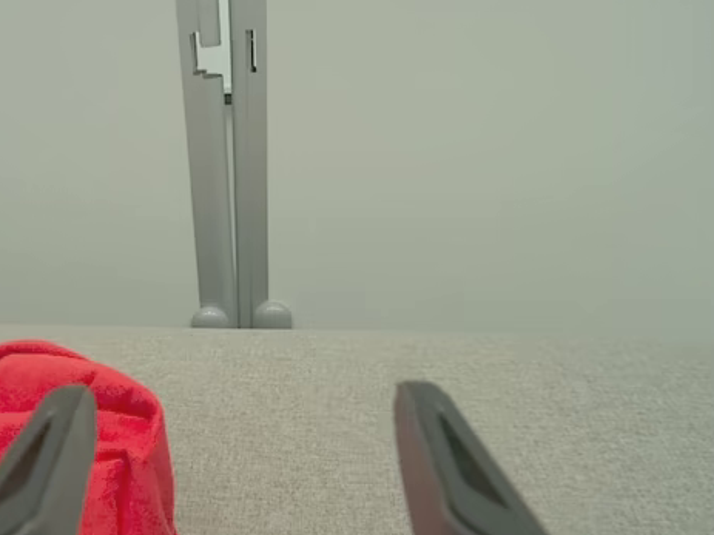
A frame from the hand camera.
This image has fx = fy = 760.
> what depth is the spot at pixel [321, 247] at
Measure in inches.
27.0 in.
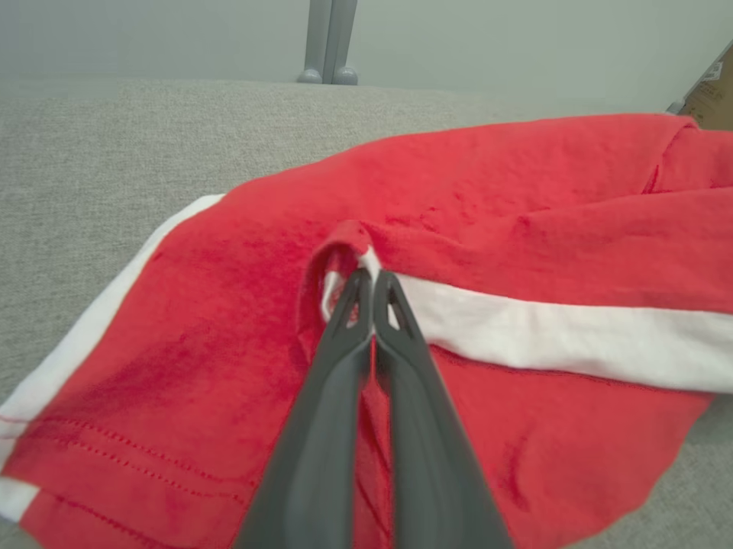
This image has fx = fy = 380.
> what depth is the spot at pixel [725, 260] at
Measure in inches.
5.6 in.
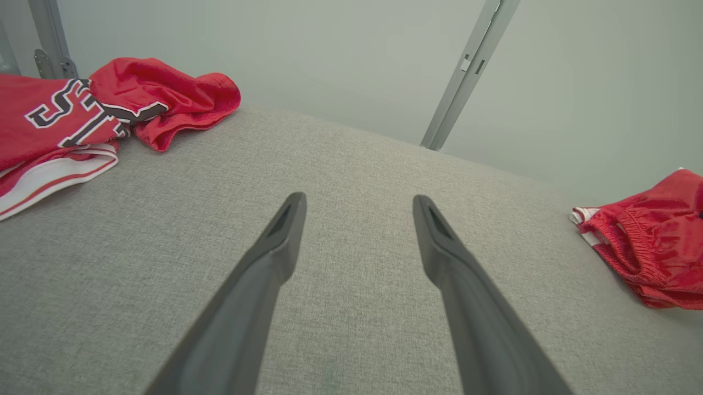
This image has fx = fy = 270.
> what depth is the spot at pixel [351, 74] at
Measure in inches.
23.2 in.
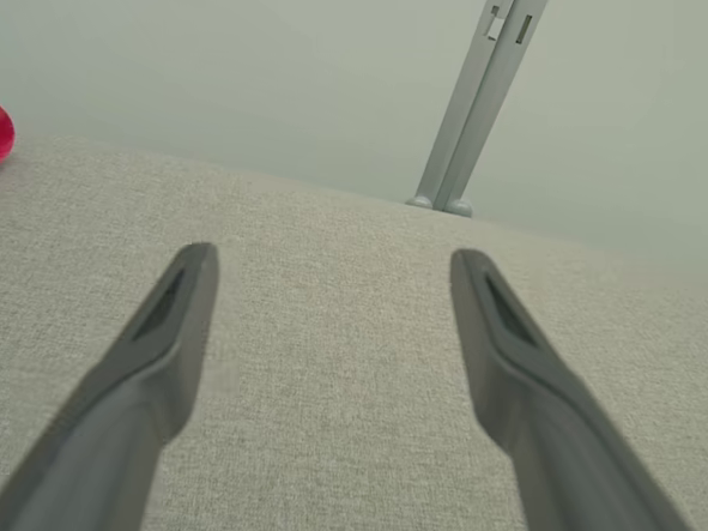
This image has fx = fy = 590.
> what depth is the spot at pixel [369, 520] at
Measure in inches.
8.5 in.
